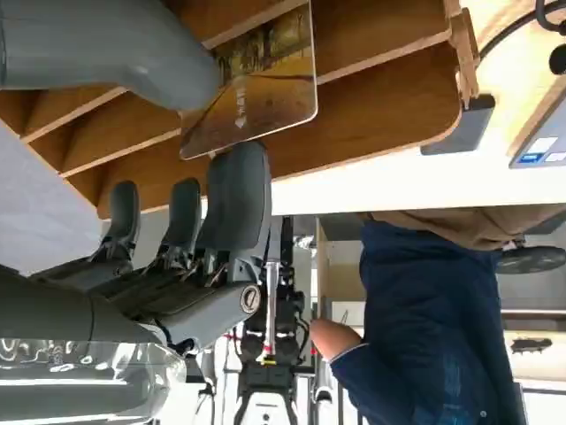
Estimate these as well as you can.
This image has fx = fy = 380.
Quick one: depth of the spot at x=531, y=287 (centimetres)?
247.4

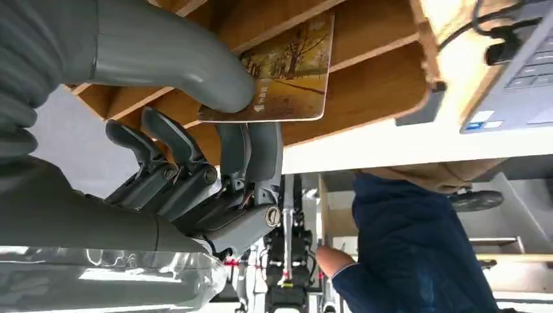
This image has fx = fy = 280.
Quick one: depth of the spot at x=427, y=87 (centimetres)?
12.6

